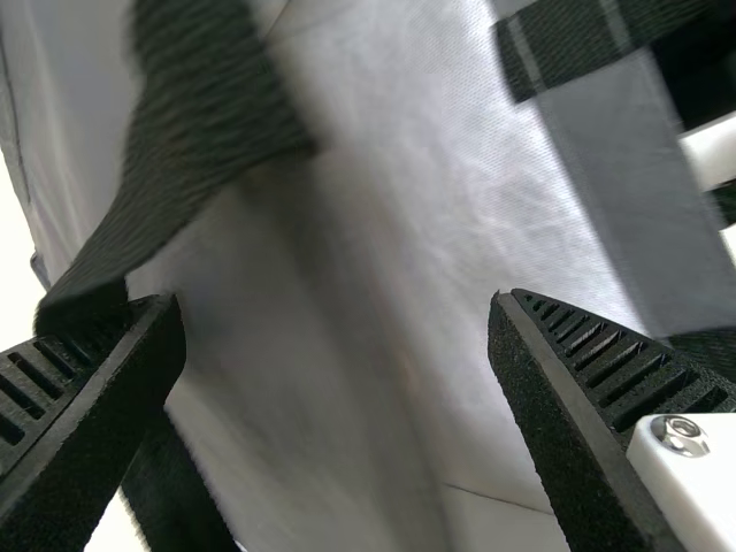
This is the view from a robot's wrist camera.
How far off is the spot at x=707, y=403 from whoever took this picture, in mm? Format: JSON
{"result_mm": 72}

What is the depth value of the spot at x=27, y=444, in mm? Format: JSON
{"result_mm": 65}

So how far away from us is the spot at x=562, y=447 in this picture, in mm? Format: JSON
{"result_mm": 74}

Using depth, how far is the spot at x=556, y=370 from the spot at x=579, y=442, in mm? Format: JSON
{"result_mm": 16}

